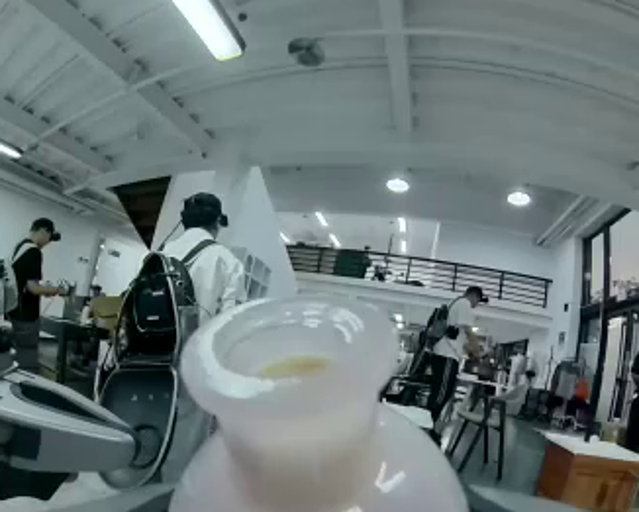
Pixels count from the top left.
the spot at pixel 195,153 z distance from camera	289.9 centimeters
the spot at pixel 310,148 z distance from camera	256.6 centimeters
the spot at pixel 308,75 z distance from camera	210.3 centimeters
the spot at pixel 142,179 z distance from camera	333.2 centimeters
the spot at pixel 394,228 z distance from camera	845.3 centimeters
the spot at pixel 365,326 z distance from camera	6.0 centimeters
